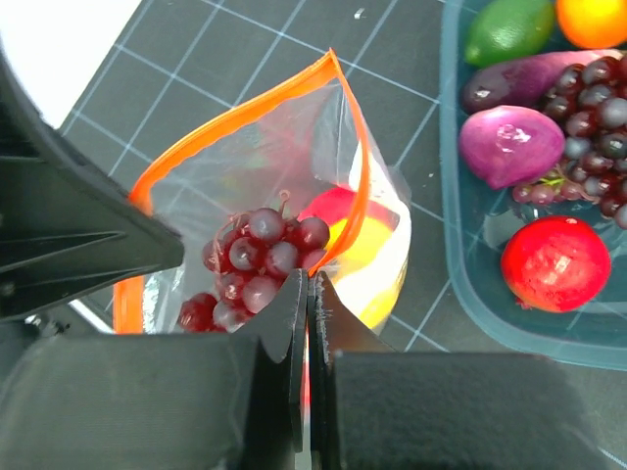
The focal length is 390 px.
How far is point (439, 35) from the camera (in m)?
0.42
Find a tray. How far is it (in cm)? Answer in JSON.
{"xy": [459, 265], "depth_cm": 30.0}
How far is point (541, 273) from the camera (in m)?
0.30
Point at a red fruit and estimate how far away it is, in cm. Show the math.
Position in the image: (554, 265)
Edges: (529, 224), (583, 305)
Size in the image = √((583 − 529)² + (305 − 224)²) = 97 px
Physical size ≈ 7.2 cm
Distance from the camera = focal length × physical size / size in the image = 390 × 7.2 / 97 = 28.9 cm
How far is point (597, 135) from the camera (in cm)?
28.4
